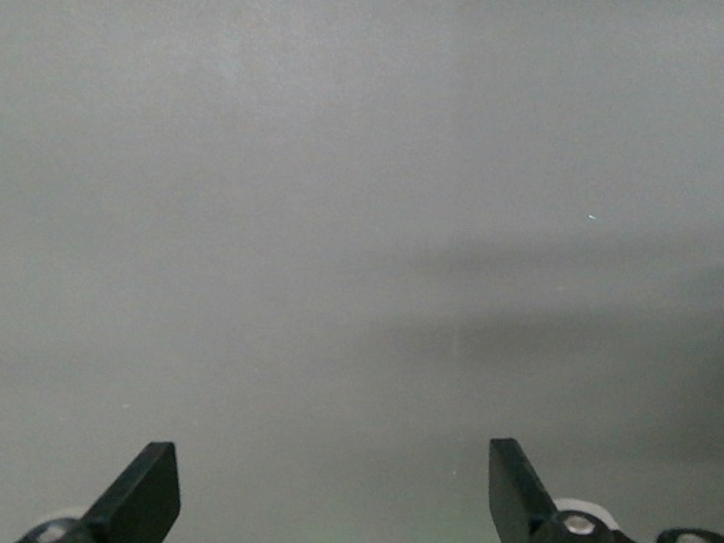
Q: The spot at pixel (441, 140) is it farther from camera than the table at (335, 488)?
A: No
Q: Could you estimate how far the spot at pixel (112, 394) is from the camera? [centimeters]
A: 61.3 centimeters
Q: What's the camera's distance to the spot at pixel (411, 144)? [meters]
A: 0.526 meters
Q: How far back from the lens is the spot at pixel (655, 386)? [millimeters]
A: 580 millimeters
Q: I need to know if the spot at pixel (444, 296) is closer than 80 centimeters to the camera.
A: Yes
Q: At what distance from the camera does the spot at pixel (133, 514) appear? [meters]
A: 0.124 meters
